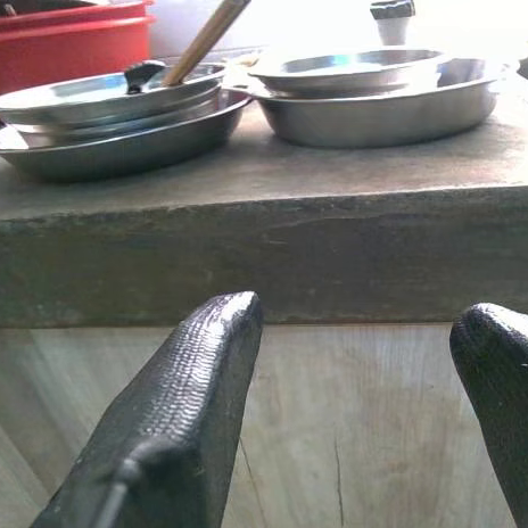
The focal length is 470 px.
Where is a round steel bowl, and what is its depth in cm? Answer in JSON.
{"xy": [413, 114], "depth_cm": 26.7}
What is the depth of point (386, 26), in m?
0.578
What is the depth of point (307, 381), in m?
0.319
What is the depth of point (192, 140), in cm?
29.4
